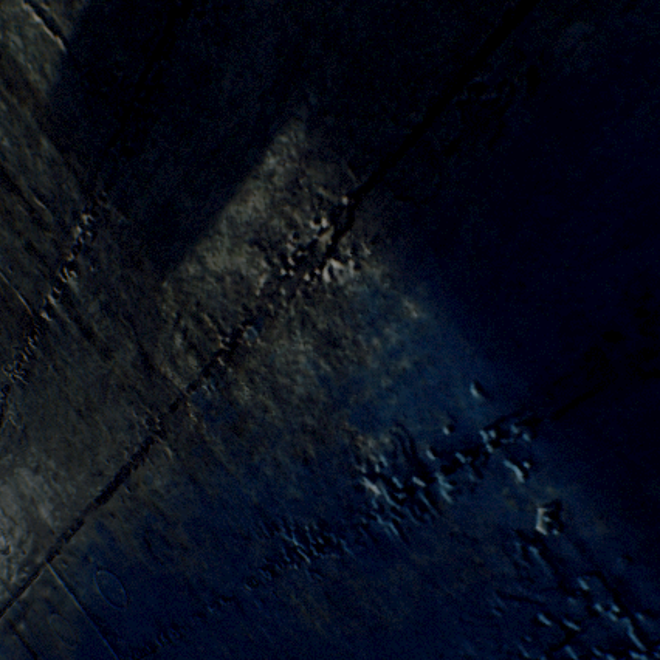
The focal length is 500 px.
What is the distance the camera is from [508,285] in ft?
1.82

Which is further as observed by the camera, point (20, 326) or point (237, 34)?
point (20, 326)

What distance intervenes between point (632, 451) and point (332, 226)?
1.48 ft

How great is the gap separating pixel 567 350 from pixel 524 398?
8 centimetres

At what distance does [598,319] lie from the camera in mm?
512

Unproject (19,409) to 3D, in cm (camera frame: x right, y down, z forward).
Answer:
(-70, 19, 119)

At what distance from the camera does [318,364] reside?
72 cm

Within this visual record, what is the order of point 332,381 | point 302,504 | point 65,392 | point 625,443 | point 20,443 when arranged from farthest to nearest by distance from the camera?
point 20,443 > point 65,392 > point 302,504 > point 332,381 > point 625,443

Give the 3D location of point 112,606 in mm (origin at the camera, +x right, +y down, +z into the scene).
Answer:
(-536, 691, 1211)

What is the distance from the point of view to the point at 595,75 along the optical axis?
1.57ft

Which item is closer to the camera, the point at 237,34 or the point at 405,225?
the point at 405,225

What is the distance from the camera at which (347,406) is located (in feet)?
2.32

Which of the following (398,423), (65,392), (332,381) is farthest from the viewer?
(65,392)

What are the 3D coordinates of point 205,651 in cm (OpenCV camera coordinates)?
(-27, 71, 105)

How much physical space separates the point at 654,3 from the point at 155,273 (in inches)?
28.4

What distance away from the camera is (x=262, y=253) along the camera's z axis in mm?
729

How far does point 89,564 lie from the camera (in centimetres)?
121

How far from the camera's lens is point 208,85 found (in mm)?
715

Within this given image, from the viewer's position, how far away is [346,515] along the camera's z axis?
75cm

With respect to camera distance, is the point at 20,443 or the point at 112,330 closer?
the point at 112,330

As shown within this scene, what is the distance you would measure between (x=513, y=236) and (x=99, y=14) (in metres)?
0.66

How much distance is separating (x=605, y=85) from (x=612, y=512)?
454mm

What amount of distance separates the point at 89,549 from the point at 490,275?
1.15m
